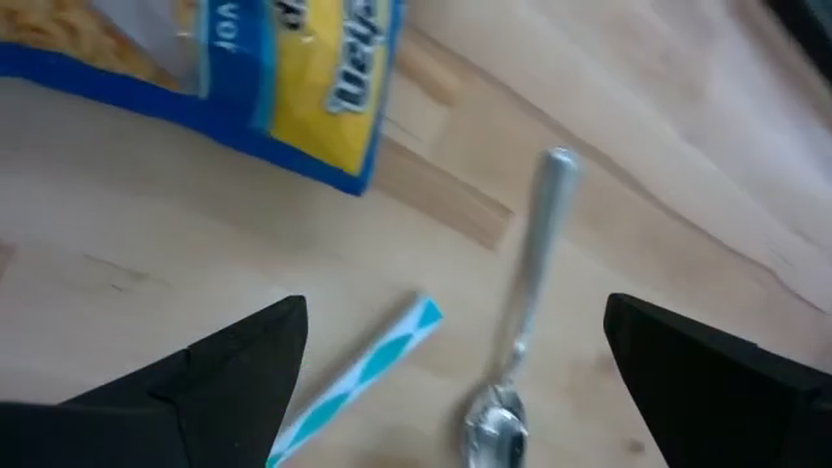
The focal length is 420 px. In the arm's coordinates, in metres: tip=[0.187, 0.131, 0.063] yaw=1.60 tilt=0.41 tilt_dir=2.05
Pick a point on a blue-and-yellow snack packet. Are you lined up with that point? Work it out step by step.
Blue-and-yellow snack packet: at (281, 78)
Where the gripper would land: (376, 253)
Error right in the picture ≈ -0.038 m
Error up in the picture ≈ 0.062 m
Picture right, in the arm's axes = (cos(yaw), sin(yaw)) = (cos(1.60), sin(1.60)) = (-0.029, 1.000)
Picture up, in the arm's axes = (-sin(yaw), cos(yaw)) = (-1.000, -0.029)
Move = error right × picture right + error up × picture up = -0.038 × (-0.029, 1.000) + 0.062 × (-1.000, -0.029) = (-0.061, -0.040) m
Goal = tip + move = (0.187, 0.131) + (-0.061, -0.040) = (0.126, 0.091) m
Distance to move = √((-0.061)² + (-0.040)²) = 0.073 m
Lined up (within 0.02 m)? 0.073 ≥ 0.02, so no
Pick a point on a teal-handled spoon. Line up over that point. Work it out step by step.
Teal-handled spoon: at (358, 382)
Where the gripper would land: (376, 253)
Error right in the picture ≈ -0.013 m
Error up in the picture ≈ -0.053 m
Picture right, in the arm's axes = (cos(yaw), sin(yaw)) = (cos(1.60), sin(1.60)) = (-0.029, 1.000)
Picture up, in the arm's axes = (-sin(yaw), cos(yaw)) = (-1.000, -0.029)
Move = error right × picture right + error up × picture up = -0.013 × (-0.029, 1.000) + (-0.053) × (-1.000, -0.029) = (0.053, -0.011) m
Goal = tip + move = (0.187, 0.131) + (0.053, -0.011) = (0.240, 0.120) m
Distance to move = √(0.053² + (-0.011)²) = 0.054 m
Lined up before the move (within 0.02 m)? 0.054 ≥ 0.02, so no
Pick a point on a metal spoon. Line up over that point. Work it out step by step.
Metal spoon: at (524, 328)
Where the gripper would land: (376, 253)
Error right in the picture ≈ 0.081 m
Error up in the picture ≈ -0.048 m
Picture right, in the arm's axes = (cos(yaw), sin(yaw)) = (cos(1.60), sin(1.60)) = (-0.029, 1.000)
Picture up, in the arm's axes = (-sin(yaw), cos(yaw)) = (-1.000, -0.029)
Move = error right × picture right + error up × picture up = 0.081 × (-0.029, 1.000) + (-0.048) × (-1.000, -0.029) = (0.046, 0.082) m
Goal = tip + move = (0.187, 0.131) + (0.046, 0.082) = (0.233, 0.213) m
Distance to move = √(0.046² + 0.082²) = 0.094 m
Lined up before the move (within 0.02 m)? 0.094 ≥ 0.02, so no
